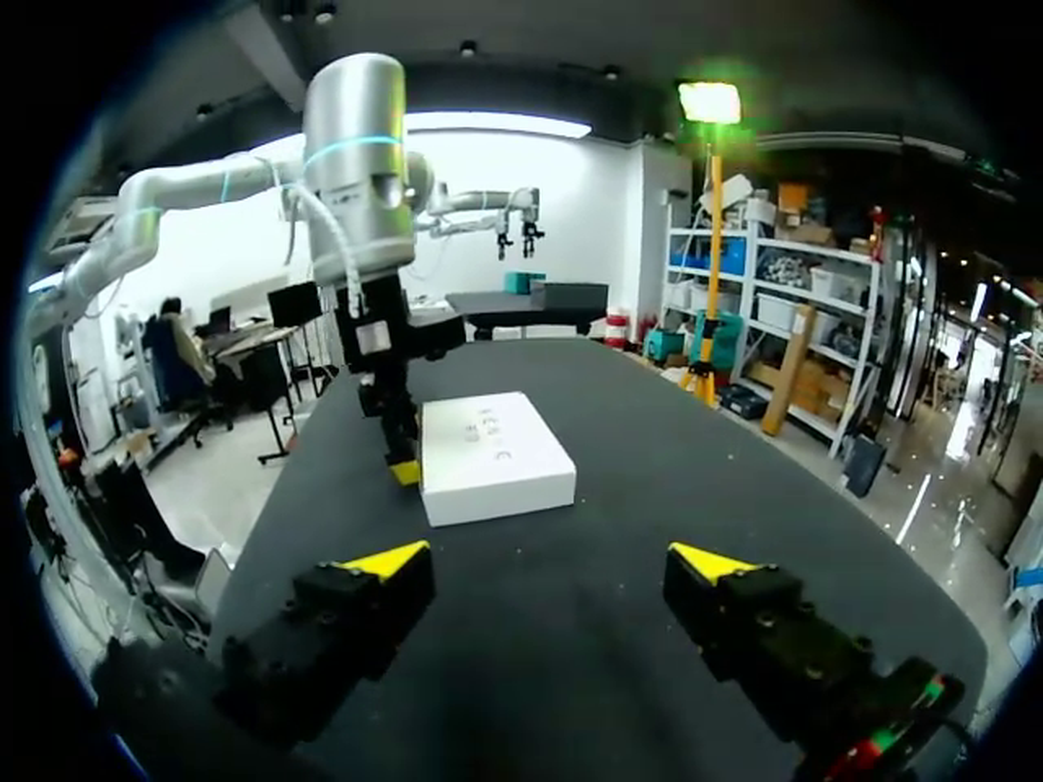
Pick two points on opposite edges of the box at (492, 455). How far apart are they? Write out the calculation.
Physical span ≈ 13.9 cm
Edges: (423, 466), (560, 446)
Span in the image = √((560 - 423)² + (466 - 446)²) = 138 px
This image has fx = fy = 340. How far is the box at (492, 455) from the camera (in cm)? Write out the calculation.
Depth = focal length · physical span / span in the image = 340 · 13.9 / 138 = 34.2 cm
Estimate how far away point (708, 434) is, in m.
0.486
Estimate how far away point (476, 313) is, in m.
1.464
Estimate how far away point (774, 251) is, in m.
2.055
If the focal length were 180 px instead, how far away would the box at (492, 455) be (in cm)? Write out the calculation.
Depth = focal length · physical span / span in the image = 180 · 13.9 / 138 = 18.1 cm
